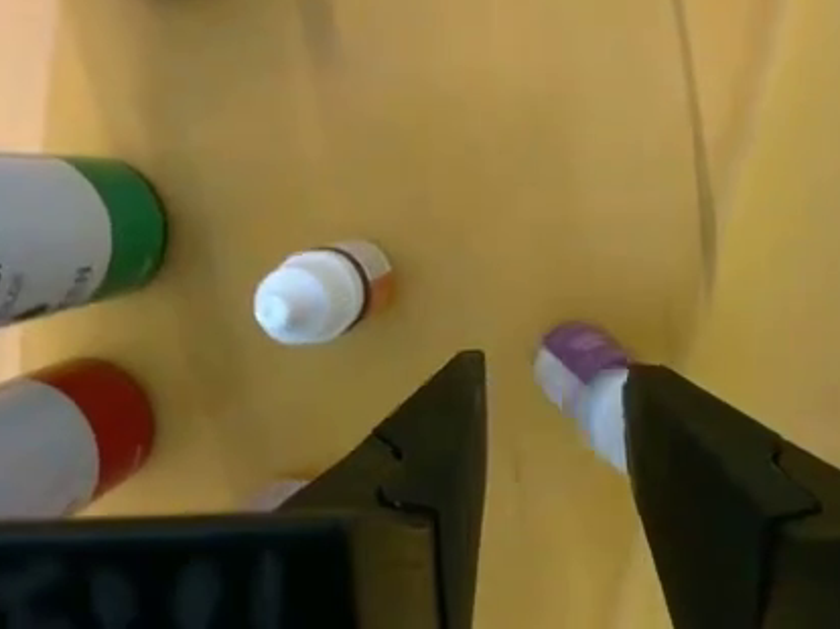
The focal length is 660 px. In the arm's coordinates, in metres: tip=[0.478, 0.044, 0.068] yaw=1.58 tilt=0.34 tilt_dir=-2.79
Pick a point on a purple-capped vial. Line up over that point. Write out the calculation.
Purple-capped vial: pixel (583, 382)
Spot straight below the gripper: (569, 348)
Error right in the picture ≈ 0.003 m
Error up in the picture ≈ -0.006 m
Picture right, in the arm's axes = (cos(yaw), sin(yaw)) = (cos(1.58), sin(1.58)) = (-0.009, 1.000)
Picture up, in the arm's axes = (-sin(yaw), cos(yaw)) = (-1.000, -0.009)
Move = error right · picture right + error up · picture up = 0.003 · (-0.009, 1.000) + (-0.006) · (-1.000, -0.009) = (0.006, 0.003) m
Target = tip + move = (0.478, 0.044) + (0.006, 0.003) = (0.484, 0.047) m
Distance to move = √(0.006² + 0.003²) = 0.007 m
Lined up to begin with (within 0.02 m)? 0.007 < 0.02, so yes
